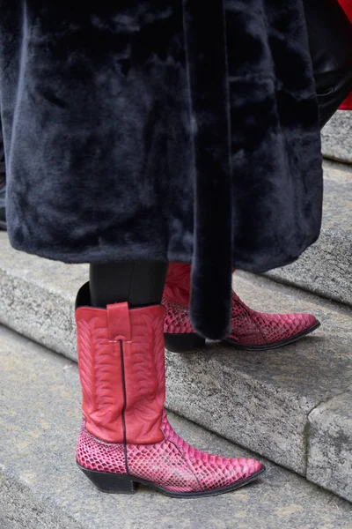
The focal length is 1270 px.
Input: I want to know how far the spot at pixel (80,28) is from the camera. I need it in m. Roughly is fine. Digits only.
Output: 1.69
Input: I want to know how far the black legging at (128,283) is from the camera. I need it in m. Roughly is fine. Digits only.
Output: 1.88
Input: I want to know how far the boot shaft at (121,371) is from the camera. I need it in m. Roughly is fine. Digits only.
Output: 1.93
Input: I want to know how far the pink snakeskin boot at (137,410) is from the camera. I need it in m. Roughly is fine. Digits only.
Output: 1.98
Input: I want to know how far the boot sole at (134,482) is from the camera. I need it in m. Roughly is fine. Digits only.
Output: 2.05
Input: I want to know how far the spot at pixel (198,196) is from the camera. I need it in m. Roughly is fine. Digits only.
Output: 1.69
